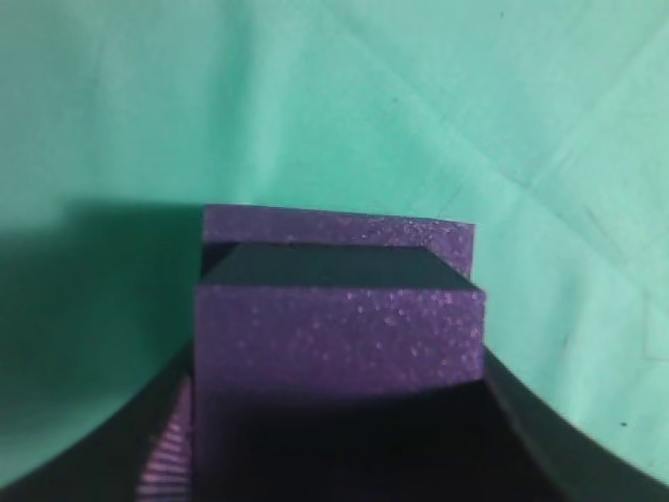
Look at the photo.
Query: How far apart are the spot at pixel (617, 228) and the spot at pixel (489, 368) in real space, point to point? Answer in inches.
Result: 6.8 inches
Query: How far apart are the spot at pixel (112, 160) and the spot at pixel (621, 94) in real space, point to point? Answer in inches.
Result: 9.3 inches
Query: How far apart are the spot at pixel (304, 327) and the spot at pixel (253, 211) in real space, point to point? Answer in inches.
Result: 1.9 inches
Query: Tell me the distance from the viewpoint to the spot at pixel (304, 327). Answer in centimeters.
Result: 9.5 centimeters
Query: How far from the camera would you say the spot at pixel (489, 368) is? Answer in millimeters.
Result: 102 millimeters
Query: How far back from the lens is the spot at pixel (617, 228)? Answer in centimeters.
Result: 24.0 centimeters
